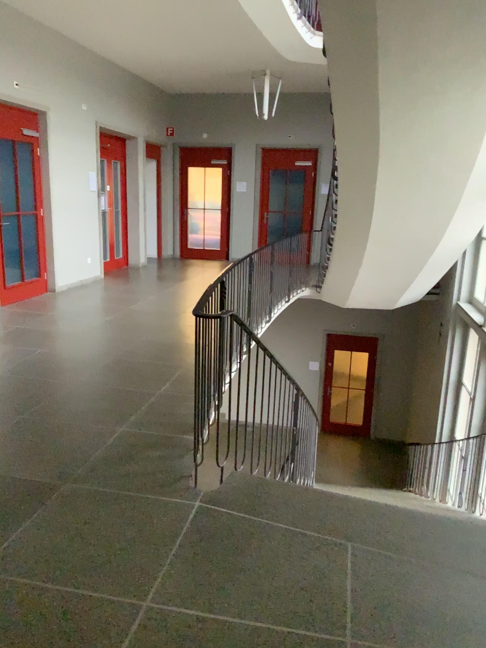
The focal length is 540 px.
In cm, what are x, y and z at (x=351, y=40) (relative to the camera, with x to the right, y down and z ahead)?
(72, -180, 351)

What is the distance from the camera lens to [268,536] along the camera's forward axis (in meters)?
2.35

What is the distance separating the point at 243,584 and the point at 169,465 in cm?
98

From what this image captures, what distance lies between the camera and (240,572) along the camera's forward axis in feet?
6.96

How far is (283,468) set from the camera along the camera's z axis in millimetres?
3979

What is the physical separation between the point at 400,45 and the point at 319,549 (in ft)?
9.88

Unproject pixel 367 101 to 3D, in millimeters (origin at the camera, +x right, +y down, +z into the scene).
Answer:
(915, -1578, 3936)

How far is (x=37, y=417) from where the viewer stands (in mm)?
3465

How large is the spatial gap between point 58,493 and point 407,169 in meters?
3.67

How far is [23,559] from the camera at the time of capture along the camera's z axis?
7.00 feet

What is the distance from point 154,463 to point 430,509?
144cm

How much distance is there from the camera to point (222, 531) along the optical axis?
2.37 m

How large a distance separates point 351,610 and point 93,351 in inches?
136

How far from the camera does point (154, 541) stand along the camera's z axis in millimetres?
2281

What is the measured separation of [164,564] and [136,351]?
9.49 ft

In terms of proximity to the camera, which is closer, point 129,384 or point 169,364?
point 129,384

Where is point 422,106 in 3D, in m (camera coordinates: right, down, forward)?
(1.30, -1.51, 3.87)

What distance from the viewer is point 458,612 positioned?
1.95 meters

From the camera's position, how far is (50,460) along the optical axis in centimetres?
292
